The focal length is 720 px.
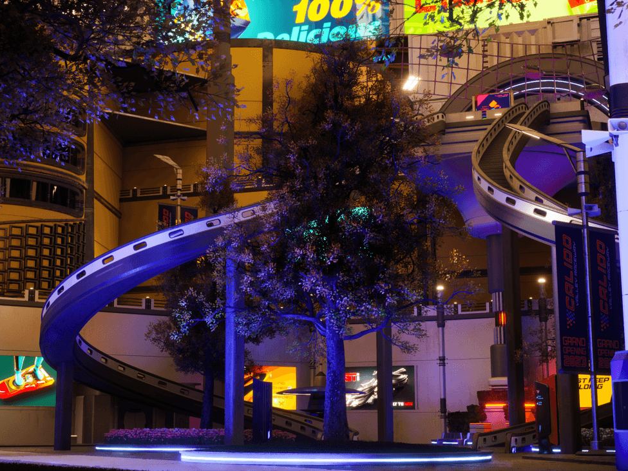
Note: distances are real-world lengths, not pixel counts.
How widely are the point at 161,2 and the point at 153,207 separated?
34492 millimetres

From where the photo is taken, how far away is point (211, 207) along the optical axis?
77.6ft

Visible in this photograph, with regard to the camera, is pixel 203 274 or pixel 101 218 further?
pixel 101 218

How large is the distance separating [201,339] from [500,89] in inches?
828

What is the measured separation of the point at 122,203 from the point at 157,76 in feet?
115

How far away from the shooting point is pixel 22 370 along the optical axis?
1153 inches

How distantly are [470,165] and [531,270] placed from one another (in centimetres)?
1252

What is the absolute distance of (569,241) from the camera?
14615 millimetres

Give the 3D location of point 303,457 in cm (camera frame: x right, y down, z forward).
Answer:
(-18, 377, 1225)

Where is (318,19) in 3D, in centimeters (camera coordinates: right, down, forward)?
(26, -1298, 4336)

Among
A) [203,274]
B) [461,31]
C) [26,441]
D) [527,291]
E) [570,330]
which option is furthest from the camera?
[527,291]

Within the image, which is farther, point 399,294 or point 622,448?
point 399,294

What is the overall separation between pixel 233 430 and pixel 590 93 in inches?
792

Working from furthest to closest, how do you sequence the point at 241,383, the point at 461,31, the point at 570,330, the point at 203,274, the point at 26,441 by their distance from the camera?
the point at 26,441 → the point at 203,274 → the point at 241,383 → the point at 570,330 → the point at 461,31

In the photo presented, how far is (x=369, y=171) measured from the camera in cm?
1595

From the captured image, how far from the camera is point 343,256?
50.3ft

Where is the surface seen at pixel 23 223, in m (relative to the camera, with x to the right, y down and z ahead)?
(-13.91, -0.55, 34.04)

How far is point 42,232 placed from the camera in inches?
1359

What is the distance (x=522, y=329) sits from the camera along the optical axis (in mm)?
30069

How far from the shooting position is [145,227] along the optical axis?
42.2 metres

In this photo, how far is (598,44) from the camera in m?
37.4

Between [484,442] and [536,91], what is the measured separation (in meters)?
19.1

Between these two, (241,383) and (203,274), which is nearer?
(241,383)
